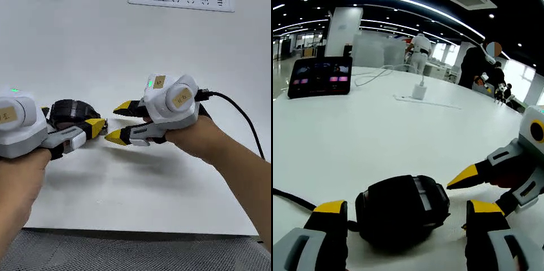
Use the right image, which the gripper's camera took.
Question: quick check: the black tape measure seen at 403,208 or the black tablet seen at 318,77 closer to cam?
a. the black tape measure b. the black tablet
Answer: a. the black tape measure

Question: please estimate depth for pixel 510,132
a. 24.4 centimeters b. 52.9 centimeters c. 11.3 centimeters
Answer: b. 52.9 centimeters

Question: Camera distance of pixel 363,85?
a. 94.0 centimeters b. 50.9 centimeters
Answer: b. 50.9 centimeters

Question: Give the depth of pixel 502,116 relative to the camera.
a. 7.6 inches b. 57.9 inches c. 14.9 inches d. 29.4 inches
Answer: d. 29.4 inches

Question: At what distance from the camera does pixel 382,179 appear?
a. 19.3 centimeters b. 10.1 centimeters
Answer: a. 19.3 centimeters

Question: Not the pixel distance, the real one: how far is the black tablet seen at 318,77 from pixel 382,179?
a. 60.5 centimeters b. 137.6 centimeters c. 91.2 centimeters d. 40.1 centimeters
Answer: d. 40.1 centimeters

